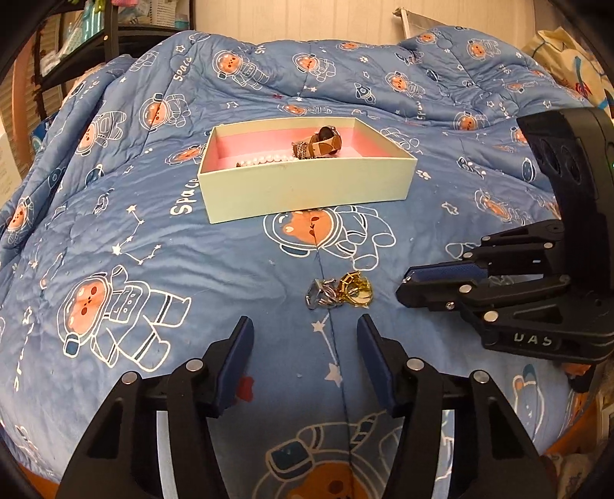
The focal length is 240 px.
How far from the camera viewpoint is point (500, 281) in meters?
0.144

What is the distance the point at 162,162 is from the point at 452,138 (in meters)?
0.485

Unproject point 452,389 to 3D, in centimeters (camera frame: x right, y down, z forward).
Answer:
(5.2, 4.6, 6.2)

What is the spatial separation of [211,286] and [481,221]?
26.7 cm

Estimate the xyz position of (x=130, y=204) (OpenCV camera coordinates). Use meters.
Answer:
(-0.200, -0.062, 0.208)

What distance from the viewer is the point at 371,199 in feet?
0.705

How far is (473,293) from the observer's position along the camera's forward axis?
0.326 feet

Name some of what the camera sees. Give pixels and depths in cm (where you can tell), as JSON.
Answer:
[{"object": "rings", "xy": [340, 294]}, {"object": "box", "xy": [307, 188], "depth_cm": 19.0}]

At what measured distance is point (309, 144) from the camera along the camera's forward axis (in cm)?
25.2

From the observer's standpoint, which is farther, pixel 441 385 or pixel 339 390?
pixel 339 390

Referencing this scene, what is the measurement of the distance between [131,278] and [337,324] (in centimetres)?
15.2

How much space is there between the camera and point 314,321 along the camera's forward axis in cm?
13.1

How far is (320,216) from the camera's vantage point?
0.662ft

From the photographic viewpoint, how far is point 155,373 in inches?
3.82

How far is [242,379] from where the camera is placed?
0.332 ft

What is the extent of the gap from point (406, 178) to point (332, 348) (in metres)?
0.174

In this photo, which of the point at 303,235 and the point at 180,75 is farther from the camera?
the point at 180,75

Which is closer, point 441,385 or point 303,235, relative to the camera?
point 441,385
